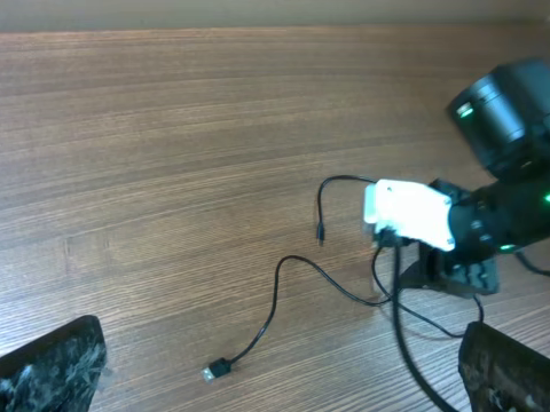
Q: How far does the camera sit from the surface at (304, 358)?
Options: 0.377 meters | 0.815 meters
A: 0.377 meters
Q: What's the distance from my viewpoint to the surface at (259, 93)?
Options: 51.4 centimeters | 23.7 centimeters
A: 51.4 centimeters
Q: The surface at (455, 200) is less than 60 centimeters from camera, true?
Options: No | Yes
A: Yes
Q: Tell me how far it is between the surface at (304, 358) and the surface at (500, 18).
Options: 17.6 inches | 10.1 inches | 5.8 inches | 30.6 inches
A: 30.6 inches
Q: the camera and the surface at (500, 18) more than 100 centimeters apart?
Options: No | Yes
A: No
